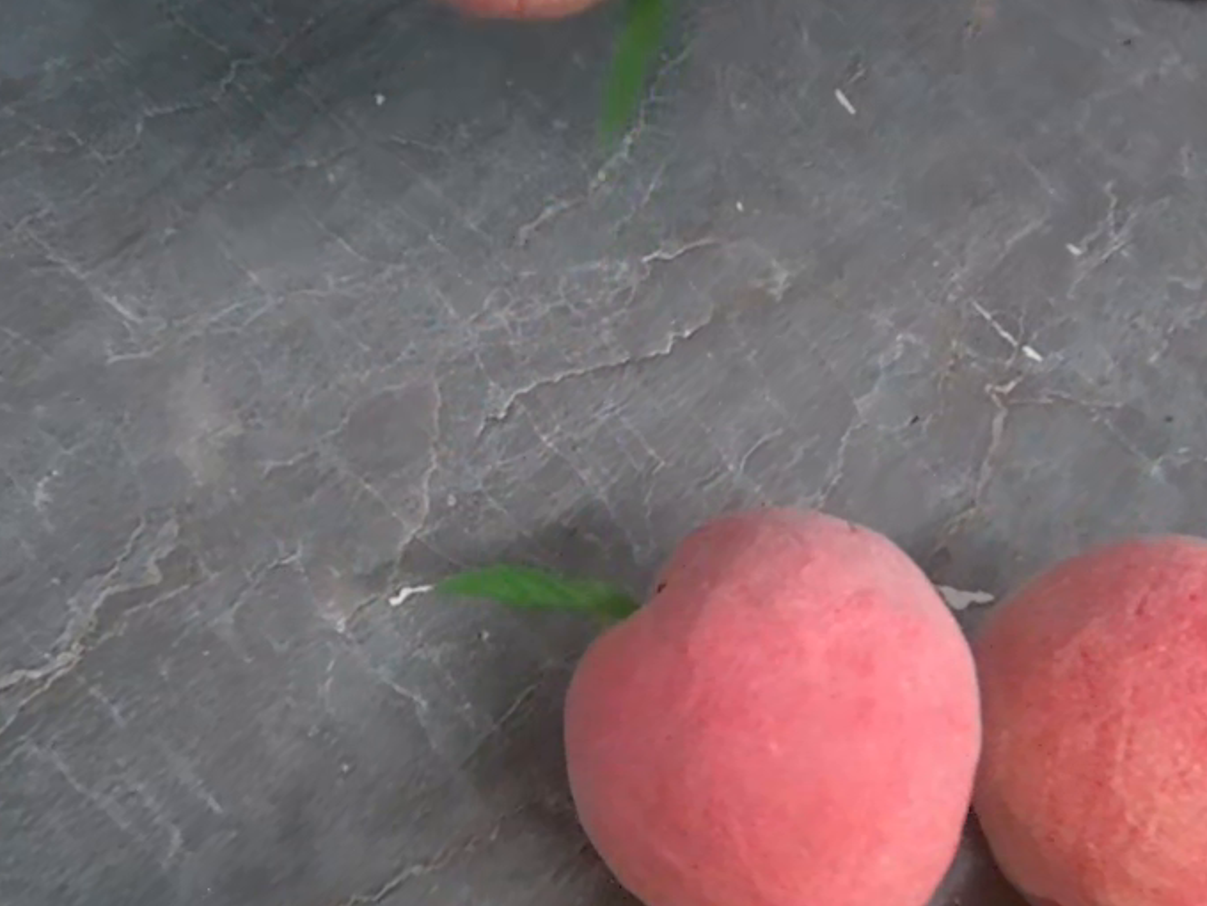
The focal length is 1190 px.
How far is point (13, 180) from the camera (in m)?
0.250
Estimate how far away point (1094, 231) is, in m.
0.373
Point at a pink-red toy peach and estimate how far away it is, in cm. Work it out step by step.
Location: (769, 709)
Edge pixels: (569, 692), (975, 760)
Size in pixels = √((975 - 569)² + (760 - 692)²) = 412 px
Actual size ≈ 6.8 cm
Distance = focal length × actual size / size in pixels = 1190 × 6.8 / 412 = 19.6 cm
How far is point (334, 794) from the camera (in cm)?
22.2
